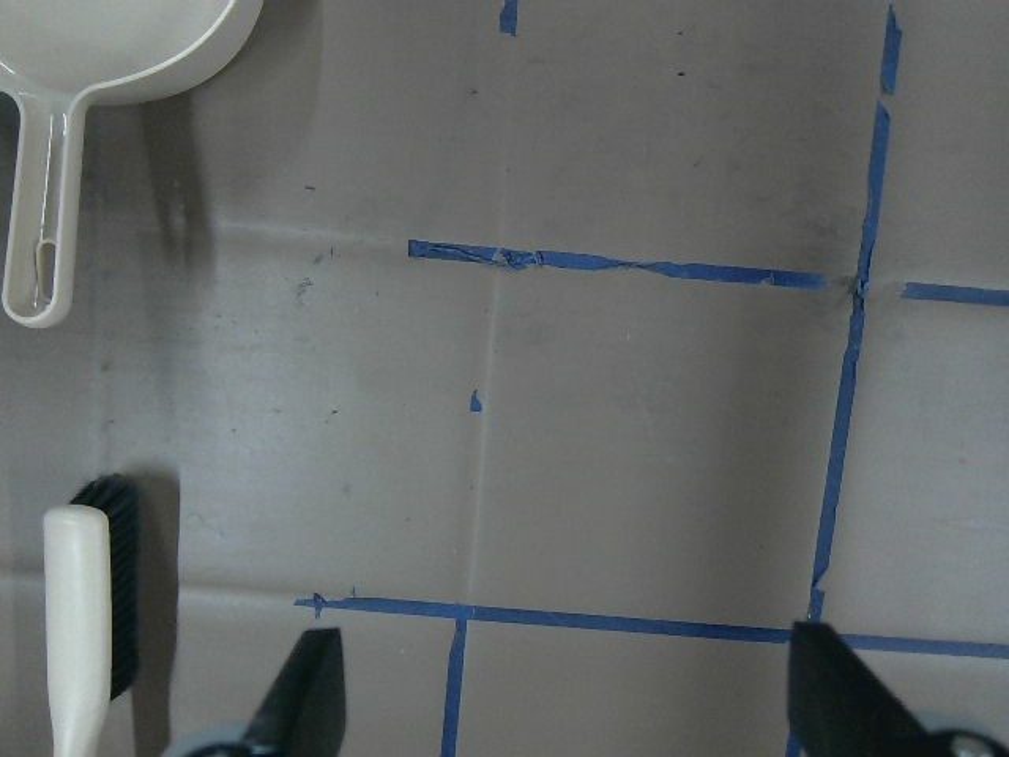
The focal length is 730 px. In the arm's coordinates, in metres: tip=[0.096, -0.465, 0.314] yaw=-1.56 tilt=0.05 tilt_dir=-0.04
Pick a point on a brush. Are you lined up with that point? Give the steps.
Brush: at (92, 532)
Where the gripper would land: (526, 436)
Gap right in the picture ≈ -0.261 m
Gap up in the picture ≈ -0.044 m
Picture right, in the arm's axes = (cos(yaw), sin(yaw)) = (cos(-1.56), sin(-1.56)) = (0.011, -1.000)
Picture up, in the arm's axes = (-sin(yaw), cos(yaw)) = (1.000, 0.011)
Move = gap right * picture right + gap up * picture up = -0.261 * (0.011, -1.000) + (-0.044) * (1.000, 0.011) = (-0.047, 0.261) m
New position = tip + move = (0.096, -0.465) + (-0.047, 0.261) = (0.049, -0.204) m
Length of the move = sqrt((-0.047)^2 + 0.261^2) = 0.265 m
Lined up (within 0.02 m)? 0.265 >= 0.02, so no
